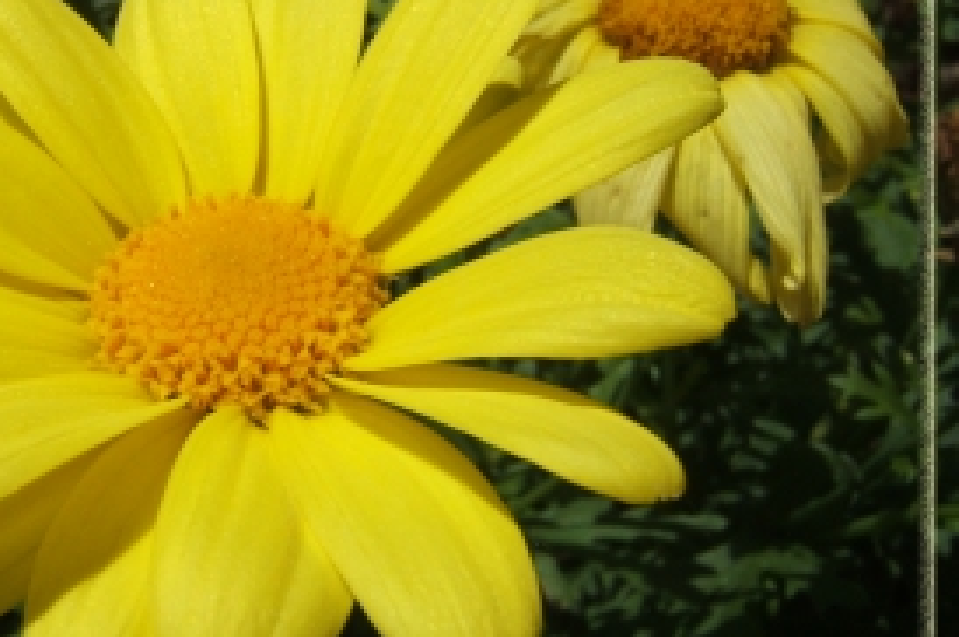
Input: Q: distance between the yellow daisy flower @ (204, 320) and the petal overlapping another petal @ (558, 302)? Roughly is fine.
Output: 2 centimeters
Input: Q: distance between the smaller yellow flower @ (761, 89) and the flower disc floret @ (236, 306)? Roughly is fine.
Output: 4 centimeters
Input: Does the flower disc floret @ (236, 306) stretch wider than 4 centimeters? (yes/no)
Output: No
